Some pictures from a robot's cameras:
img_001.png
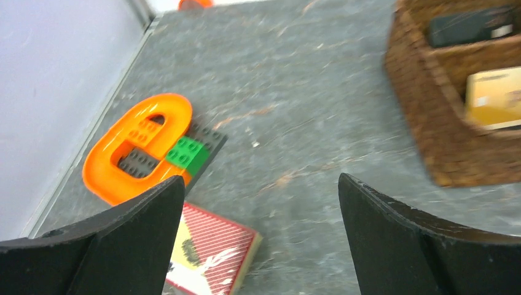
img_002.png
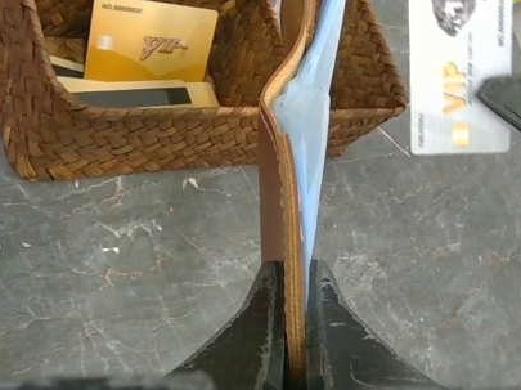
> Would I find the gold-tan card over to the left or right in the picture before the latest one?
Right
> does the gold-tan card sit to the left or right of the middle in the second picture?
Left
